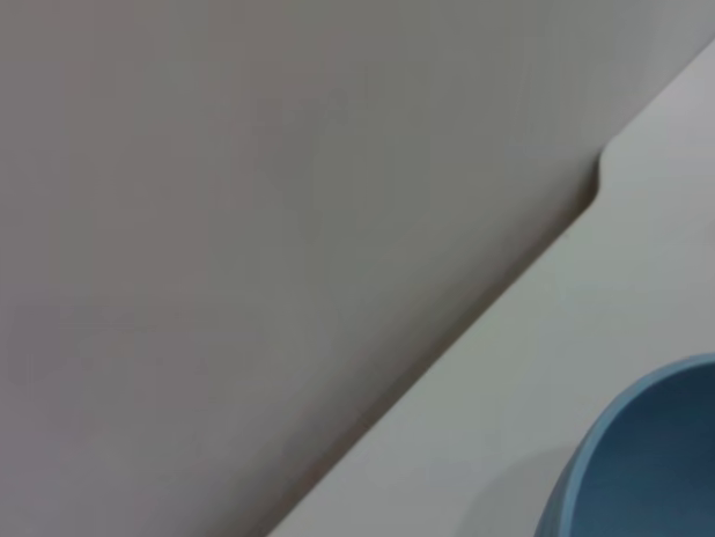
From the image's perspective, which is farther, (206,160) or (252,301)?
(252,301)

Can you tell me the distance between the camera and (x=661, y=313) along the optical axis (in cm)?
37.9

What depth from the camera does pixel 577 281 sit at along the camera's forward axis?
0.406 m

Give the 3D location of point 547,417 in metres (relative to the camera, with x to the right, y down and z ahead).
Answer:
(0.094, 0.074, 0.351)

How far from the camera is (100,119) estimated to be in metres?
0.219

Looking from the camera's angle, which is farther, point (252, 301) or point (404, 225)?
point (404, 225)

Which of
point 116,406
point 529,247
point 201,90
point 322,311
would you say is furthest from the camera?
point 529,247

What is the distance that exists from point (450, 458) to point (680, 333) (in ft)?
0.446

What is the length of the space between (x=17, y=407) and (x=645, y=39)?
0.418 m

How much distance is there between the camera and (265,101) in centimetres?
26.0

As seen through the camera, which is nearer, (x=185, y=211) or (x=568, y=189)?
(x=185, y=211)

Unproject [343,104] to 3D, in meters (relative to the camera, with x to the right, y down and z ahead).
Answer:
(-0.006, -0.067, 0.290)

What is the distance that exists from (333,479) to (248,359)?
3.33 inches

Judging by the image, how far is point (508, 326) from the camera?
39.5 centimetres

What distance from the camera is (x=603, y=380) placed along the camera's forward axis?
0.359 m

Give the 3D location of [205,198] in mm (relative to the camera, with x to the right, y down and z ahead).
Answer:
(-56, -26, 260)

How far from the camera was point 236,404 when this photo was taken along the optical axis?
0.324m

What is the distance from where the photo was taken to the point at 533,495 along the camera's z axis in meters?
0.326

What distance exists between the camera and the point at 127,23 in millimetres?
212

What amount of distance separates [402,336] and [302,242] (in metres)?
0.116

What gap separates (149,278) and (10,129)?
7.5 cm

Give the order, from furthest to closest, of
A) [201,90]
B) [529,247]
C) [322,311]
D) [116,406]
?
[529,247] > [322,311] > [116,406] > [201,90]

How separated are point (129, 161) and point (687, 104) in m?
0.406
